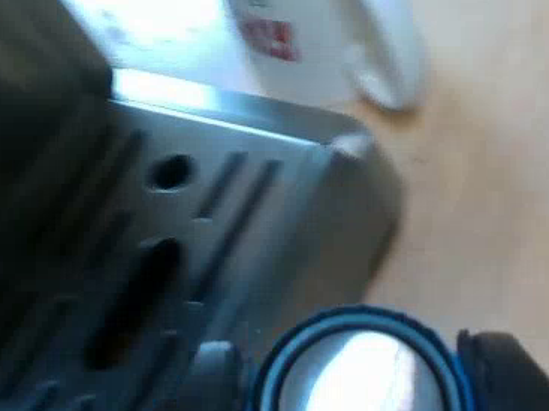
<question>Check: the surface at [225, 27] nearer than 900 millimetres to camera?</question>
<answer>yes</answer>
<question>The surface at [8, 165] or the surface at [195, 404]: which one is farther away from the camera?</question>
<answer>surface at [8, 165]</answer>
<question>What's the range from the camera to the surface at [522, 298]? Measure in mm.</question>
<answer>346</answer>
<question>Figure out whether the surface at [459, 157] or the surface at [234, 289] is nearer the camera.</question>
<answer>surface at [234, 289]</answer>
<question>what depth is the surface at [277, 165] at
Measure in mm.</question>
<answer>344</answer>
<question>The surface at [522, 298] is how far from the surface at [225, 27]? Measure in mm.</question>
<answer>233</answer>
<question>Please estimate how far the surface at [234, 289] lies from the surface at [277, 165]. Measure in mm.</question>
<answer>55</answer>
